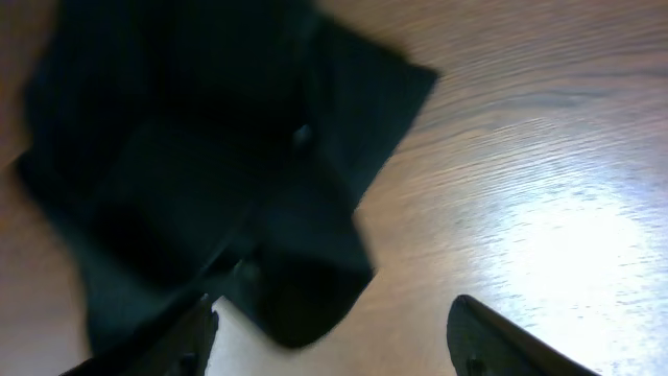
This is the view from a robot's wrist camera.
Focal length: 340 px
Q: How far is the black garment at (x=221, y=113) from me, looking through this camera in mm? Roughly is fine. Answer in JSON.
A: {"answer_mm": 208}
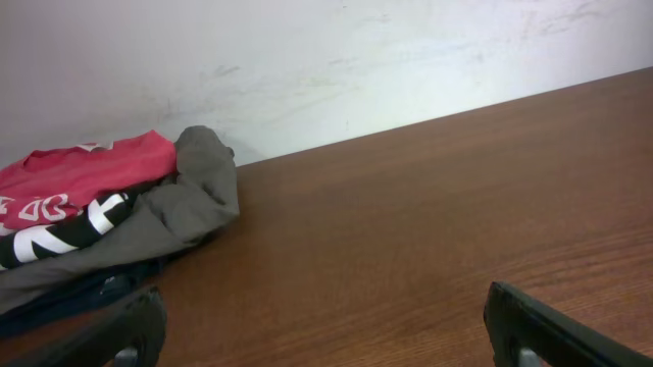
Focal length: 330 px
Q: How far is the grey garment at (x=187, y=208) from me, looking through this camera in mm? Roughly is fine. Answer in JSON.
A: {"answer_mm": 380}
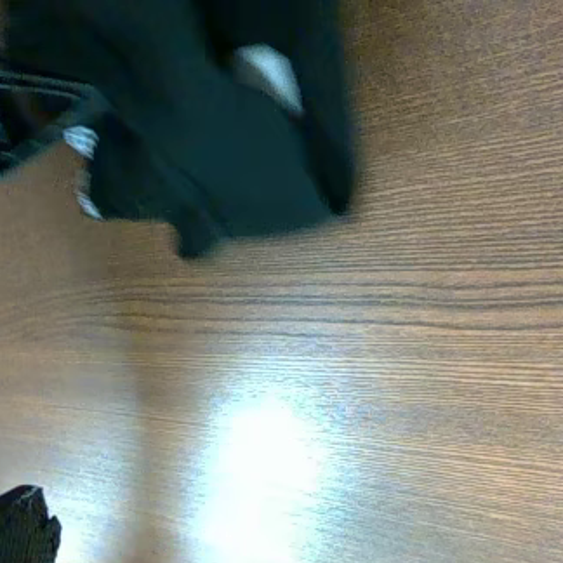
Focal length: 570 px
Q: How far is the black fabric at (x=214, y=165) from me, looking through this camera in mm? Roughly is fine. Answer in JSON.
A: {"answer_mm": 294}
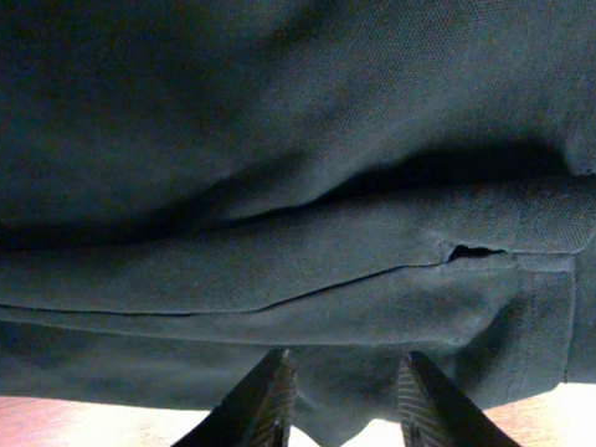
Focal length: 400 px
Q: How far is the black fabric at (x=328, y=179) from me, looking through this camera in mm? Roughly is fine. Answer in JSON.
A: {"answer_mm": 160}
